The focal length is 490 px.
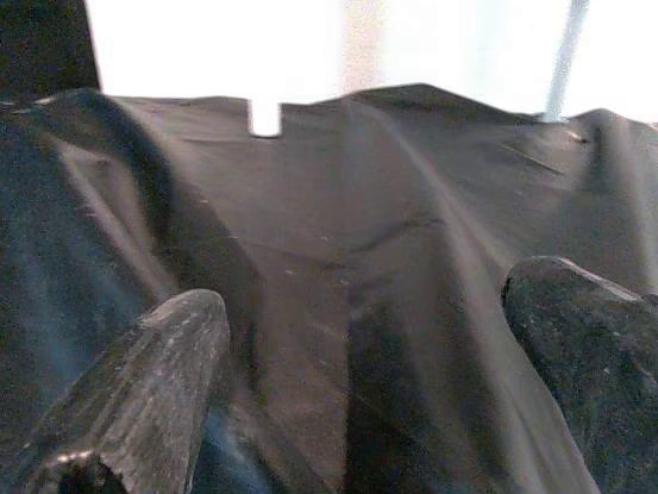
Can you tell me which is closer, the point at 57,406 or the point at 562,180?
the point at 57,406

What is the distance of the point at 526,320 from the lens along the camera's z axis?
0.310ft

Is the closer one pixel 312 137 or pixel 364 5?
pixel 312 137

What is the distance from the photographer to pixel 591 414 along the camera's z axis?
0.241 feet

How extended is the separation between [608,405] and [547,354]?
0.059ft

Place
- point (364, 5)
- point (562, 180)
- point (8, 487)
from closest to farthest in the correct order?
point (8, 487) < point (562, 180) < point (364, 5)

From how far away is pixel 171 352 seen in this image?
74 mm

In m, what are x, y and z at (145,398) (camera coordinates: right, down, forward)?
(-0.025, 0.021, 0.066)

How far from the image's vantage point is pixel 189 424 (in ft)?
0.248

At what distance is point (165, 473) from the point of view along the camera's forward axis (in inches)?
2.69

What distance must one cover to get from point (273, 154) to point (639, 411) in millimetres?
320

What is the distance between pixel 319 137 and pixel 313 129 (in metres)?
0.023

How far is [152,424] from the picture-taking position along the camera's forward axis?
0.066m

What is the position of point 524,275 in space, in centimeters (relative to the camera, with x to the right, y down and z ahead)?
(4.0, 0.6, 9.9)

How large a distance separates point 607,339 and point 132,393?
0.224ft

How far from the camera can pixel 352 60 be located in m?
0.610

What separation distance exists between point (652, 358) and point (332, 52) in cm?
60.1

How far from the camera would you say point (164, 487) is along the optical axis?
0.222 feet

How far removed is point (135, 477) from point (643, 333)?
7.2 centimetres

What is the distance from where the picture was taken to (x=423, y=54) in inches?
24.35

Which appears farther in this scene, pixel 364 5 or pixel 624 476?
pixel 364 5

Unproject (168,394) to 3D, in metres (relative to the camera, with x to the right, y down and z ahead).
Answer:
(-0.023, 0.021, 0.070)

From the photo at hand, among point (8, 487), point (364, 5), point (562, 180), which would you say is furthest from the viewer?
point (364, 5)
